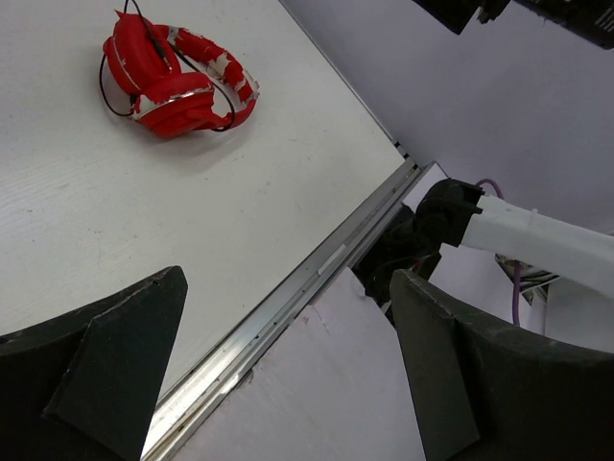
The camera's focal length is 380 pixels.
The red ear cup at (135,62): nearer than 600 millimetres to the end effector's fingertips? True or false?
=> true
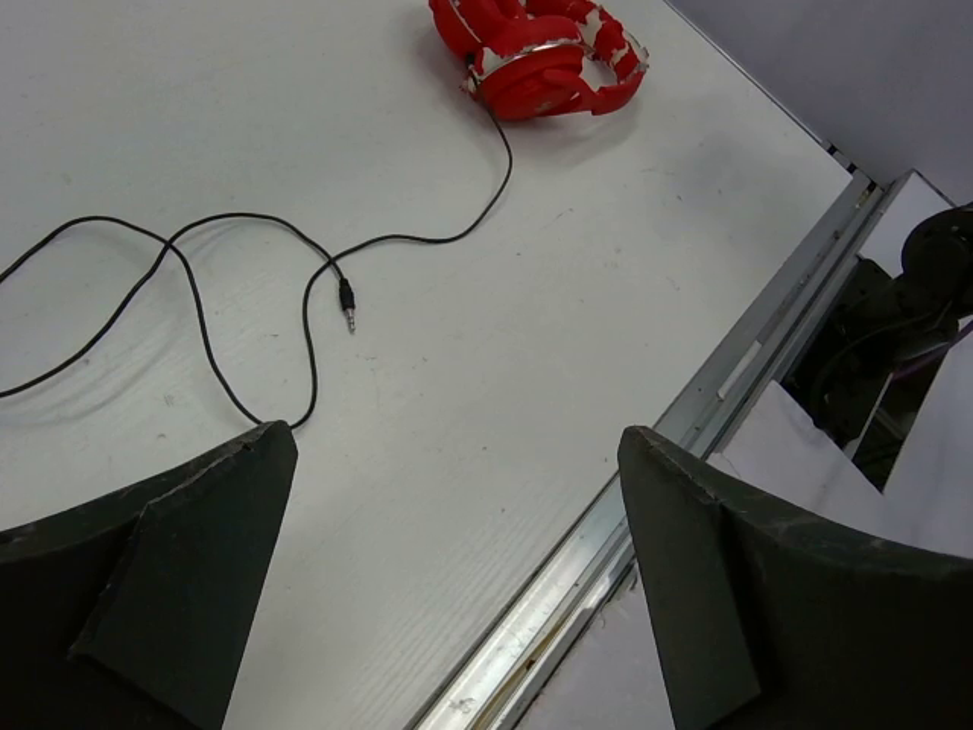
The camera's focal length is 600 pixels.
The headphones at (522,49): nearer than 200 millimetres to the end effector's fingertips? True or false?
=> false
